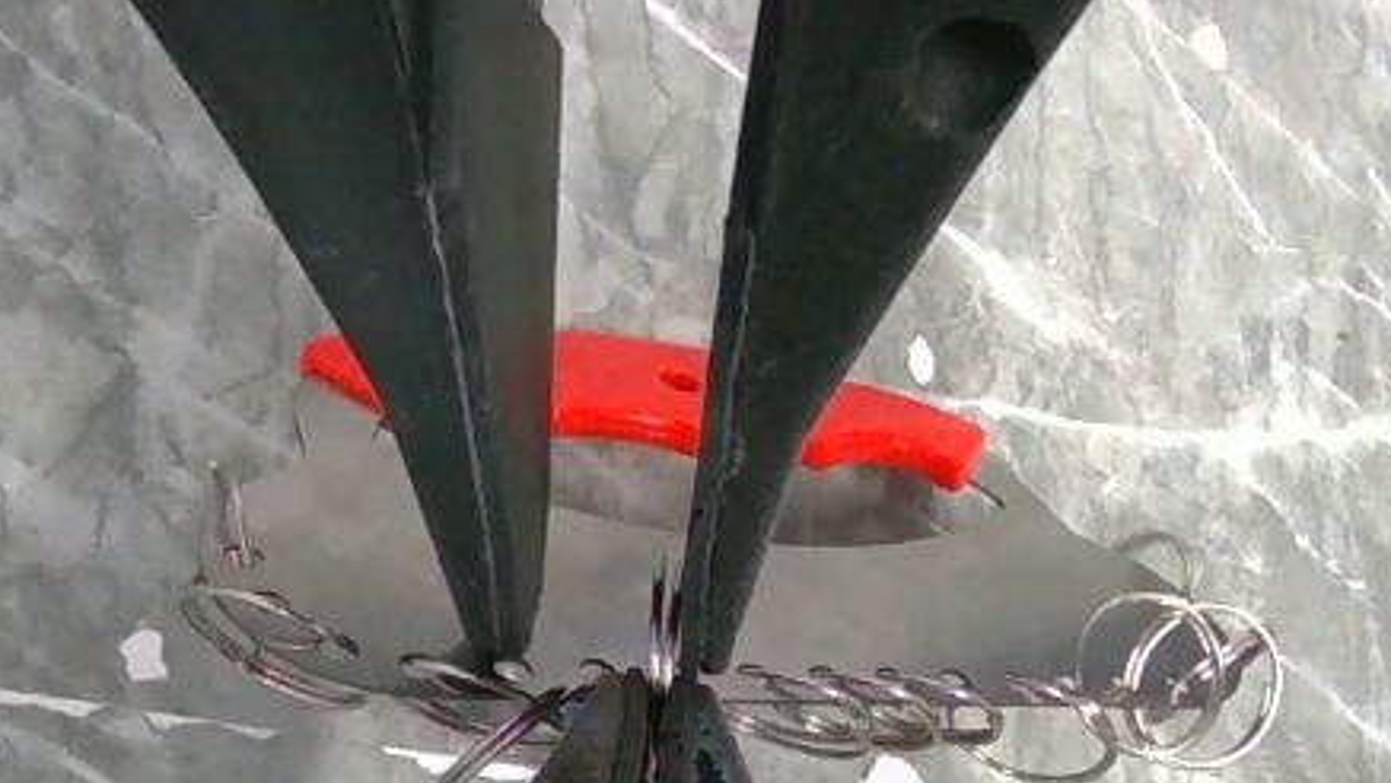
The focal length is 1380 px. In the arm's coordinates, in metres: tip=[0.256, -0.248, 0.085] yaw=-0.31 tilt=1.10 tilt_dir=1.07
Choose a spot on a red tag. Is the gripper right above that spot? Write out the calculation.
Red tag: at (603, 386)
Spot straight below the gripper: (517, 730)
Error right in the image ≈ 0.008 m
Error up in the image ≈ 0.053 m
Image right, in the arm's axes = (cos(yaw), sin(yaw)) = (cos(-0.31), sin(-0.31)) = (0.952, -0.305)
Image up, in the arm's axes = (-sin(yaw), cos(yaw)) = (0.305, 0.952)
Move = error right × image right + error up × image up = 0.008 × (0.952, -0.305) + 0.053 × (0.305, 0.952) = (0.024, 0.048) m
New position = tip + move = (0.256, -0.248) + (0.024, 0.048) = (0.280, -0.200) m
Length of the move = √(0.024² + 0.048²) = 0.054 m
Lined up (within 0.02 m)? 0.054 ≥ 0.02, so no
